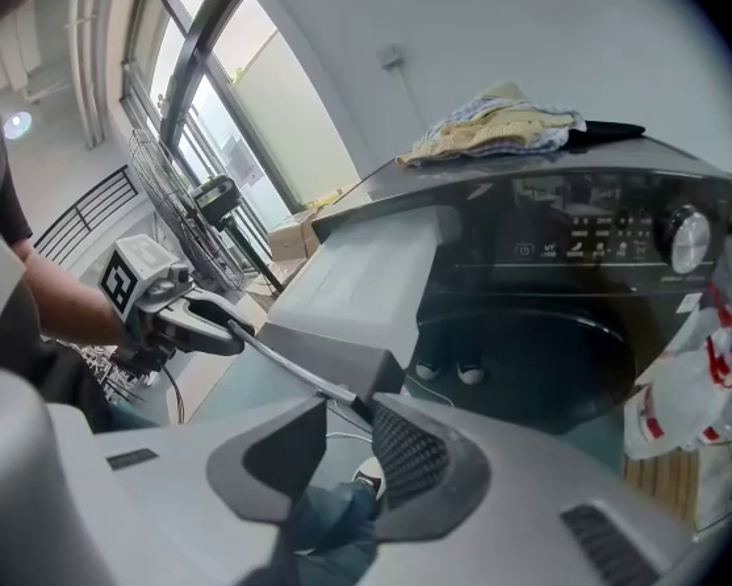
1. What depth does the camera see the point at (400,163) at?
Around 0.35 m.
2. Say which is nearer to the lens: the point at (384,201) or the point at (298,149).
The point at (384,201).
3. How far back from the lens is the point at (217,153)?
Around 1.59 m.
4. Is the camera more than 1 m away from the point at (229,225)?
No.
5. What's the distance to the point at (212,397) from the camera position?
Around 1.41 m.
6. Please report the distance between the lens and the point at (256,132).
Around 1.29 m.
